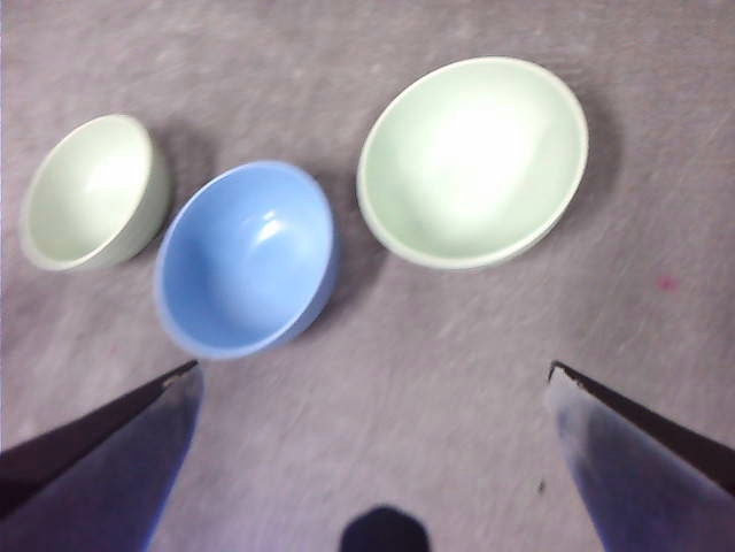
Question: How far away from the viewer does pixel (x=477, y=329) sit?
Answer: 33.0 centimeters.

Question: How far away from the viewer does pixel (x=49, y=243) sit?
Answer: 44.5 centimeters.

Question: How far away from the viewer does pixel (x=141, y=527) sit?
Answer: 10.4 centimeters.

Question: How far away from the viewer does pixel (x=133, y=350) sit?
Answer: 42.9 centimeters.

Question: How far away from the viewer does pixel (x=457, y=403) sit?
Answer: 32.0 centimeters.

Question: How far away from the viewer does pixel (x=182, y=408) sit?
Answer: 11.7 centimeters.

